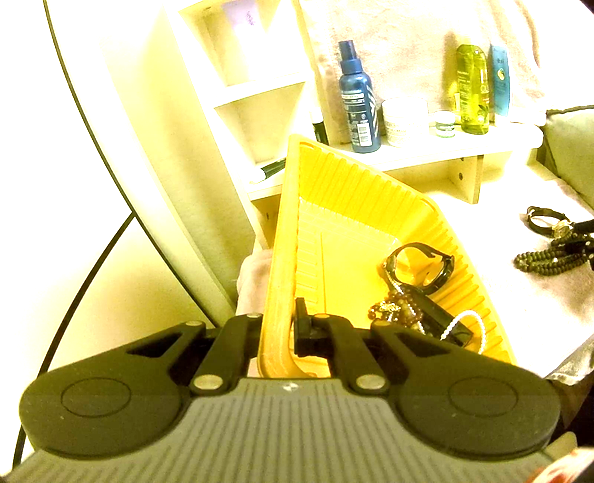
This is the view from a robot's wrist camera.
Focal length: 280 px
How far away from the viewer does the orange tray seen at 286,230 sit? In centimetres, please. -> Roughly 15 cm from the viewpoint.
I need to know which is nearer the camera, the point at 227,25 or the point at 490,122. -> The point at 227,25 is closer to the camera.
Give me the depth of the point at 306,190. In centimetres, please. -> It's about 29 cm away.
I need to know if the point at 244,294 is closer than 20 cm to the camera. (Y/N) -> N.
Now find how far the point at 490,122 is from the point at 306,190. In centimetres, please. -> Roughly 34 cm in a straight line.
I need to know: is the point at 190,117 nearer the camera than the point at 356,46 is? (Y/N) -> N.
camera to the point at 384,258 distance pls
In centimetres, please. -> Close to 29 cm.
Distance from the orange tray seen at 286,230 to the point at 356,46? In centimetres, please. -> The distance is about 29 cm.
